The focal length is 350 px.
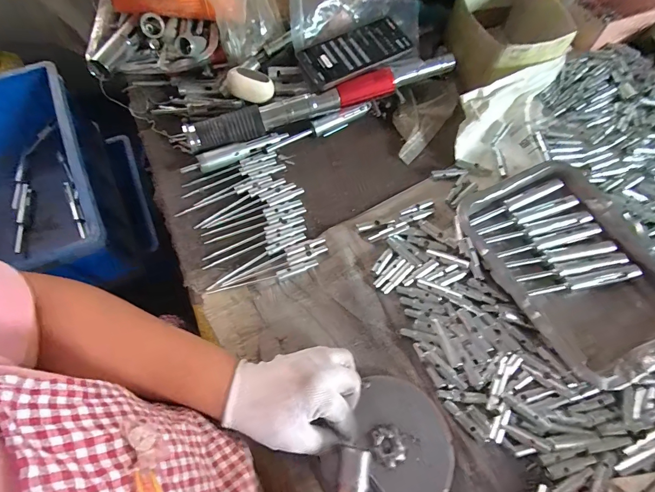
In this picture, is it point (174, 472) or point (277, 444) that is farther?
point (277, 444)

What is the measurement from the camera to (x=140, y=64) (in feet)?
1.585

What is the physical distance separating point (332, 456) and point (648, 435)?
32.0 cm

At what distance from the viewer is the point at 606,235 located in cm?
44.4

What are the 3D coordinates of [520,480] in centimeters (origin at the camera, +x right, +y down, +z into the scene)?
(18.8, 22.9, 34.2)

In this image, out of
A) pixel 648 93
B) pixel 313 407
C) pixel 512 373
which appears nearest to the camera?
pixel 313 407

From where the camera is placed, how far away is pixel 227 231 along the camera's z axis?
435 millimetres

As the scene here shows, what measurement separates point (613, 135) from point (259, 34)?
1.821 feet

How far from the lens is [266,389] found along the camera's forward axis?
0.982 feet

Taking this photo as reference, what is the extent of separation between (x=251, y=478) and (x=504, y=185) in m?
0.435

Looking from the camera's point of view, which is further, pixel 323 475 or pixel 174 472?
pixel 323 475

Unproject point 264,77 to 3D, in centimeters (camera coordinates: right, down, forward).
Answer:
(-8.7, -23.2, 48.4)

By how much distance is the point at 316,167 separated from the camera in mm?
491

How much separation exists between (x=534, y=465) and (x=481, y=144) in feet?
1.343

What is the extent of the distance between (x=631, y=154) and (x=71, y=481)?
2.338ft

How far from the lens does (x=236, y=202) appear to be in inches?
17.79

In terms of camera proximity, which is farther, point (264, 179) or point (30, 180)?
point (30, 180)

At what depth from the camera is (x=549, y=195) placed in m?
0.470

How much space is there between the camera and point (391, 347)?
1.271 ft

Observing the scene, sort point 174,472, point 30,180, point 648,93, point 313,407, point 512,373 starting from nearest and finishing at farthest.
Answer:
point 174,472
point 313,407
point 512,373
point 648,93
point 30,180

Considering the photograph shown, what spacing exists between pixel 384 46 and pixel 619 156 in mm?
383

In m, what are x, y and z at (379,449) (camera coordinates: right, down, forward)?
(0.050, 0.195, 0.336)

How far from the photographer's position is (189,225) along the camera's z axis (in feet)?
1.427
